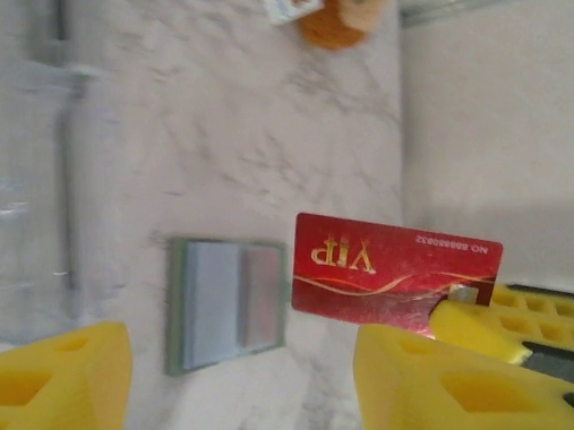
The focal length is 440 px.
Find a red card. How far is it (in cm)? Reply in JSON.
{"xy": [393, 272], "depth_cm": 19.4}
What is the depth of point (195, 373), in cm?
35.3
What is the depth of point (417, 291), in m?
0.193
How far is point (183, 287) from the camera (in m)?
0.341
